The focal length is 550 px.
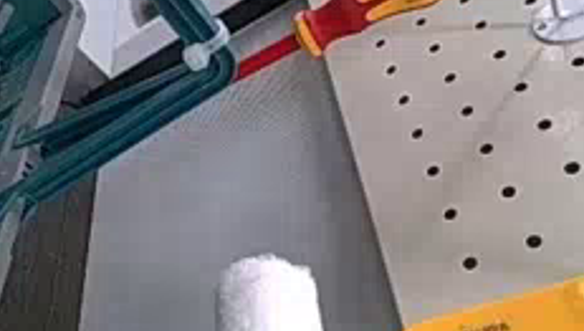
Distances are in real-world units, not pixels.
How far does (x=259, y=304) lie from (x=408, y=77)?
0.208 m

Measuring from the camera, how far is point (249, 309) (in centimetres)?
19.7

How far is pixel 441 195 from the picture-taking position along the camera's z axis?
11.80 inches

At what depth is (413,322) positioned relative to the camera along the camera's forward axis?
0.886 feet

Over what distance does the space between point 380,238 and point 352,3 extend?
124mm

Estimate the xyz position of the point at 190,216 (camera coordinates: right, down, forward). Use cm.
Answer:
(-8.1, 4.0, 42.8)

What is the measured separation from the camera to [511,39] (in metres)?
0.333

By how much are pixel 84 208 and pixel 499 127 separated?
1.180 feet

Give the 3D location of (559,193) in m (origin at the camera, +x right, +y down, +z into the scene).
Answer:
(0.122, 0.013, 0.272)

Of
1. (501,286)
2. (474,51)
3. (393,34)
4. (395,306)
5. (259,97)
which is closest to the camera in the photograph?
(501,286)

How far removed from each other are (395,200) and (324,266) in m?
0.065

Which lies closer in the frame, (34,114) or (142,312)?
(34,114)

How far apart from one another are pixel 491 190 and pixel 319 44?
4.47 inches

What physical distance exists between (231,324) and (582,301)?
11.2cm

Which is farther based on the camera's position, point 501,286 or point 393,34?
point 393,34

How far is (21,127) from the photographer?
0.832 ft

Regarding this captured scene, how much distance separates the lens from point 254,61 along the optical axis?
305 millimetres

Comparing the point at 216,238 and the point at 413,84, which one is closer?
the point at 413,84

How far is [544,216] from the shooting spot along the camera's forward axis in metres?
0.269

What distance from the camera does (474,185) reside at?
294mm

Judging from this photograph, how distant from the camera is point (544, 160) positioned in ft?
0.930

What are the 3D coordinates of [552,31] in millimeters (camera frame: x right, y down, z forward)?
(140, -74, 321)

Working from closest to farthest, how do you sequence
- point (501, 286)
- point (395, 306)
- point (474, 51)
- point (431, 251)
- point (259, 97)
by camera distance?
point (501, 286) < point (431, 251) < point (395, 306) < point (474, 51) < point (259, 97)
